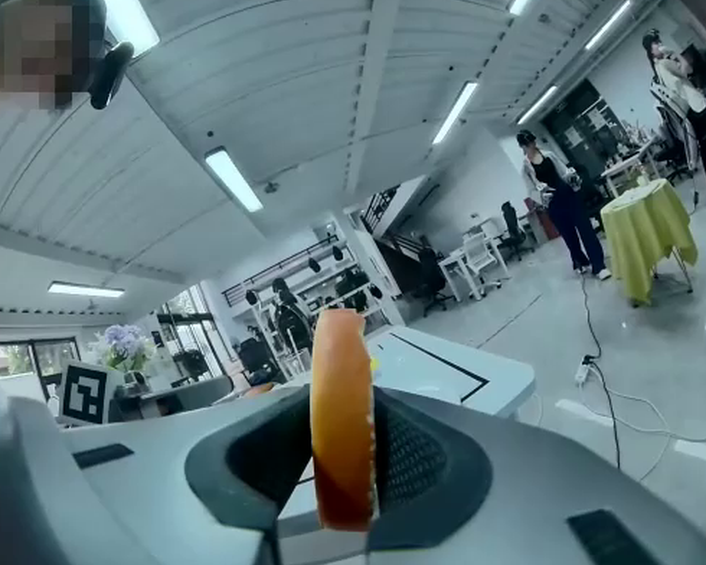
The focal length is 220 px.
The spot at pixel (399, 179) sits 4.35 m from the camera.
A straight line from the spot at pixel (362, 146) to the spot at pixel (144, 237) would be 3.33 m long.
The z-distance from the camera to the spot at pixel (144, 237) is 2.19 m.
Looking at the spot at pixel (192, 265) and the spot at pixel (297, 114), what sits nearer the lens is the spot at pixel (297, 114).
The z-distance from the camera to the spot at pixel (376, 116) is 2.51 m.
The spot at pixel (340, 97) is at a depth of 1.98 m.
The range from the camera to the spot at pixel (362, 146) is 2.86 m.
